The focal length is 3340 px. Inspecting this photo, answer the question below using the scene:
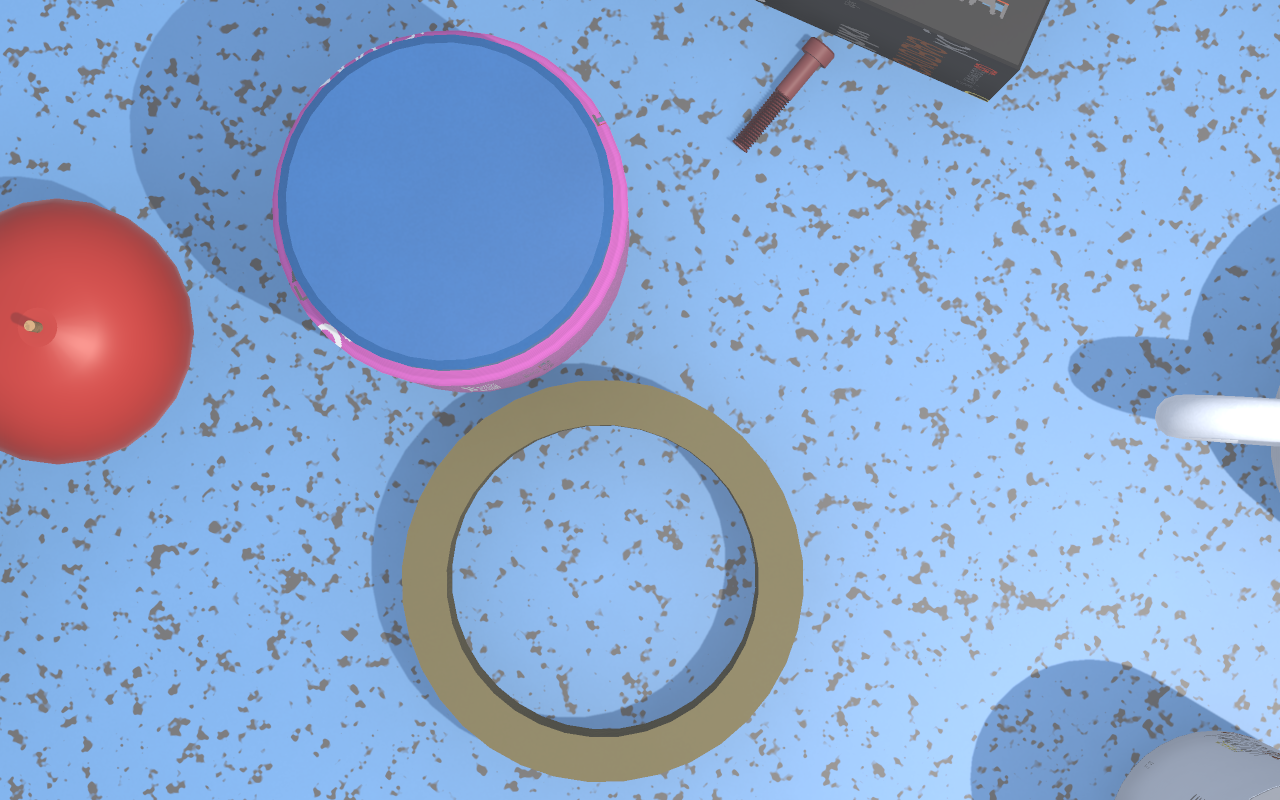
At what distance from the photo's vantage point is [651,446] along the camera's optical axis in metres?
0.837

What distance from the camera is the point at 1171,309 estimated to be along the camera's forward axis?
837mm

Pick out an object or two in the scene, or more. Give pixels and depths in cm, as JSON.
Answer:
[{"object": "jar", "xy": [453, 211], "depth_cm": 72.5}]

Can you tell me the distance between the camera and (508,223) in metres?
0.725

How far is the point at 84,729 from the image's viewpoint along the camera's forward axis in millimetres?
836

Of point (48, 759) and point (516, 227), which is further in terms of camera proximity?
point (48, 759)

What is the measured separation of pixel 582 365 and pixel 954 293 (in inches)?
3.74

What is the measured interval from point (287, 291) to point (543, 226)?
0.432 feet

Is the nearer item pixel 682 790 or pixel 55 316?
pixel 55 316

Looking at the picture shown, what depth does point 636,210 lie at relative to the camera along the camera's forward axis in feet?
2.748

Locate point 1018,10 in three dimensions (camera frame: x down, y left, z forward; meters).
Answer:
(-0.089, -0.087, 0.766)

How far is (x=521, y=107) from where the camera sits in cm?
72.5

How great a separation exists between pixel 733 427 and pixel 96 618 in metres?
0.166

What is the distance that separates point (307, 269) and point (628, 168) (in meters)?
0.136

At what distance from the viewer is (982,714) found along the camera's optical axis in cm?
83.6

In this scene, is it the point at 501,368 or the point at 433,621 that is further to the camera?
the point at 433,621

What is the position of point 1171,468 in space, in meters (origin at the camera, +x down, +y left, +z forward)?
(0.017, -0.133, 0.837)

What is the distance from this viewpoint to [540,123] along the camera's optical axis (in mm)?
725
